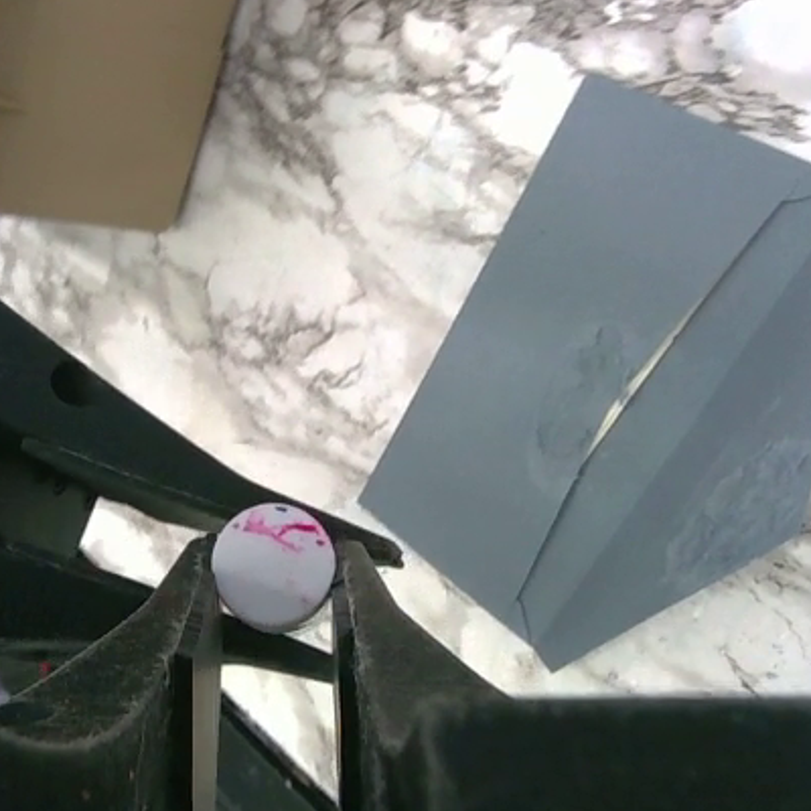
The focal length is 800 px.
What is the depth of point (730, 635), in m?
0.31
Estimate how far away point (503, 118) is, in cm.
34.7
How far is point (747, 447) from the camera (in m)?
0.29
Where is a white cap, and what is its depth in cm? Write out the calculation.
Pixel: (276, 556)
Edge pixels: (272, 505), (272, 631)
Size in the image = 631 - 505 = 126 px
True size ~ 2.0 cm
Distance from the camera = focal length * true size / size in the image = 800 * 2.0 / 126 = 12.7 cm
